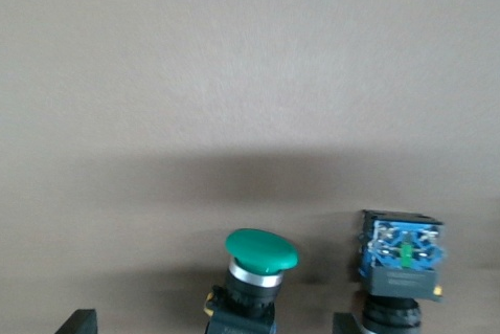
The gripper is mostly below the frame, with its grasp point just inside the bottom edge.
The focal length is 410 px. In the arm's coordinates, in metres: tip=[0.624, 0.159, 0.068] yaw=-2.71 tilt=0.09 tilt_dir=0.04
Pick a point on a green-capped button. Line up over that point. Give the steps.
Green-capped button: pixel (262, 252)
Where the gripper would land: (230, 285)
Gap right in the image: about 0.017 m
Gap up in the image: about 0.018 m
Image right, in the arm's axes = (cos(yaw), sin(yaw)) = (cos(-2.71), sin(-2.71)) = (-0.908, -0.418)
Image up, in the arm's axes = (-sin(yaw), cos(yaw)) = (0.418, -0.908)
Move = gap right * image right + gap up * image up = 0.017 * (-0.908, -0.418) + 0.018 * (0.418, -0.908) = (-0.008, -0.023) m
Goal = tip + move = (0.624, 0.159) + (-0.008, -0.023) = (0.616, 0.136) m
Distance to move = sqrt((-0.008)^2 + (-0.023)^2) = 0.024 m
Lined up before moving (within 0.02 m)? 0.024 >= 0.02, so no
